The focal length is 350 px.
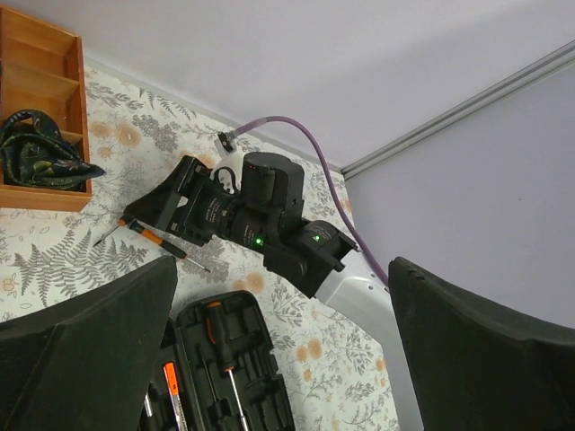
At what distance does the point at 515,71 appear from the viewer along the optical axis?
0.771 m

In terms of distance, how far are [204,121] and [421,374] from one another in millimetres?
664

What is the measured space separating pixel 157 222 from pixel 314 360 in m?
0.415

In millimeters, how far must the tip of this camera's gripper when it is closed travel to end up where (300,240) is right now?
234

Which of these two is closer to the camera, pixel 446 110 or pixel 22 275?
pixel 22 275

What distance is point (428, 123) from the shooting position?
0.898 metres

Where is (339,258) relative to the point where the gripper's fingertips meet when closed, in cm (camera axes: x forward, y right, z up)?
(23.8, 5.9, -2.3)

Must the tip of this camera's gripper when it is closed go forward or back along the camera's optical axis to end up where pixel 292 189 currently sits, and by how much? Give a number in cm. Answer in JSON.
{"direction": "forward", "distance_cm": 24.3}

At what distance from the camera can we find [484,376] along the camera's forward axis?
77mm

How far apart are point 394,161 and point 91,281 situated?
0.798 metres

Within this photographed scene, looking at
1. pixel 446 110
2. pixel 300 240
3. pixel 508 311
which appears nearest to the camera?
pixel 508 311

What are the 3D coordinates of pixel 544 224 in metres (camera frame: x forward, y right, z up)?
(0.711, 0.526, -0.007)

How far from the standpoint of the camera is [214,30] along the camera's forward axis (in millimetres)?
547

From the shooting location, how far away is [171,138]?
2.026 ft

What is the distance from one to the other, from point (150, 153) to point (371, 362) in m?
0.641

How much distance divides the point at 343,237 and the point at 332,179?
597 mm

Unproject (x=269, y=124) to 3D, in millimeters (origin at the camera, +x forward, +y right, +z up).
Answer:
(794, -46, 218)

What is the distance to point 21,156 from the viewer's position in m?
0.368

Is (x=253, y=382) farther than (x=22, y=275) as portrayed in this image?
Yes

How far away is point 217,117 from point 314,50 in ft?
0.773

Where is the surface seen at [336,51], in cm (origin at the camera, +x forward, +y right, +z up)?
(63.0, 8.5, 30.7)

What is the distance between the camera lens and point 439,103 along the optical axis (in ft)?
2.741

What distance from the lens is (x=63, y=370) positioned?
2.91 inches

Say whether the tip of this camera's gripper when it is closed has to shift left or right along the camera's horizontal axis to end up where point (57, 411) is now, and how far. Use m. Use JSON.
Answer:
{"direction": "left", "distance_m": 0.045}

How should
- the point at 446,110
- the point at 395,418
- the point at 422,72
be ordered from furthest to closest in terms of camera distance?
the point at 446,110
the point at 395,418
the point at 422,72

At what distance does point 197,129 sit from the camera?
671mm

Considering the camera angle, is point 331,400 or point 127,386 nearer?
point 127,386
